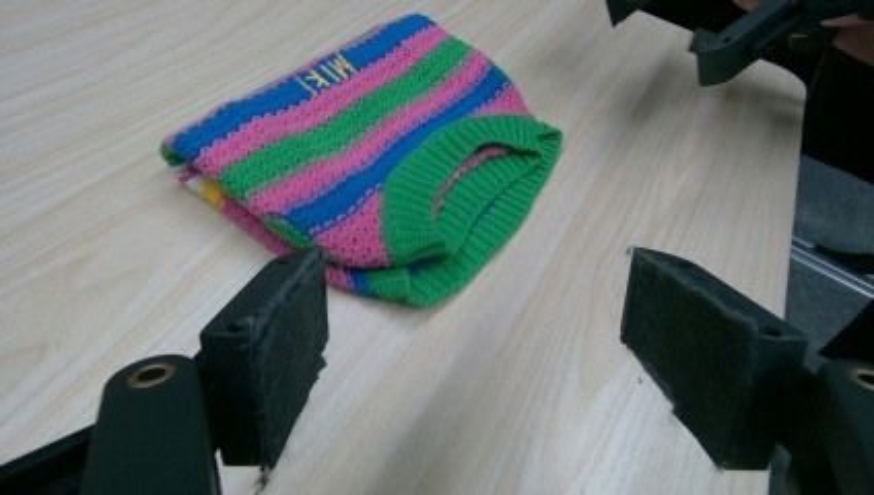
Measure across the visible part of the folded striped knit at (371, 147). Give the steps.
Actual size ≈ 13.0 cm
Edges: (280, 79), (501, 245)
Size in the image = √((501 - 280)² + (245 - 79)²) = 276 px
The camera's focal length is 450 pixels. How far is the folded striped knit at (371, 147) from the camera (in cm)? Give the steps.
Distance = focal length × actual size / size in the image = 450 × 13.0 / 276 = 21.2 cm
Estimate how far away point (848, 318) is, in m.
1.101
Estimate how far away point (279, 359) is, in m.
0.075
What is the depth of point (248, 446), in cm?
7.0
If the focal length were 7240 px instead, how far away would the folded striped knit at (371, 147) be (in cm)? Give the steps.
Distance = focal length × actual size / size in the image = 7240 × 13.0 / 276 = 341.0 cm
